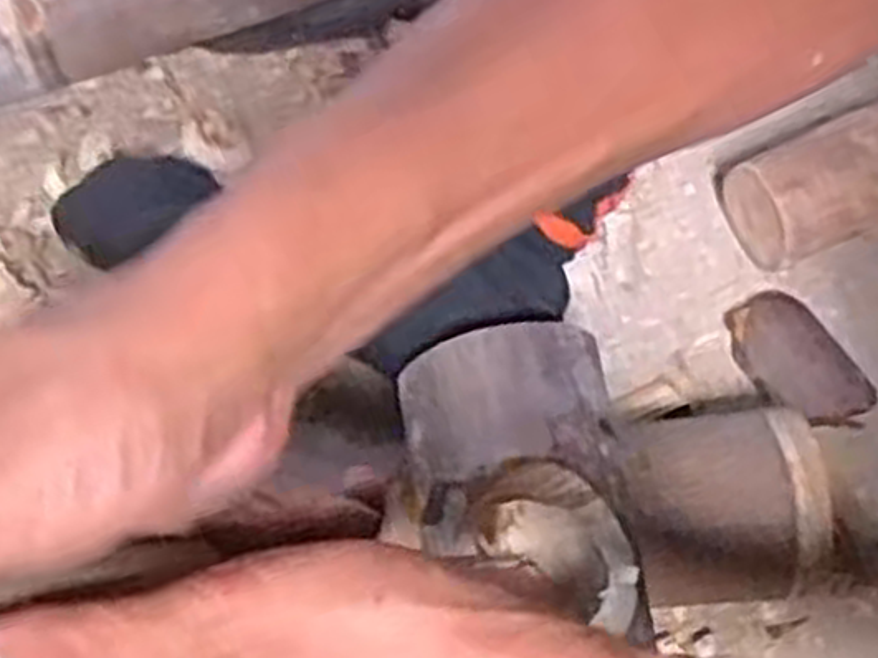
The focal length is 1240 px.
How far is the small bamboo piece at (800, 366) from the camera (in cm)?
59.3
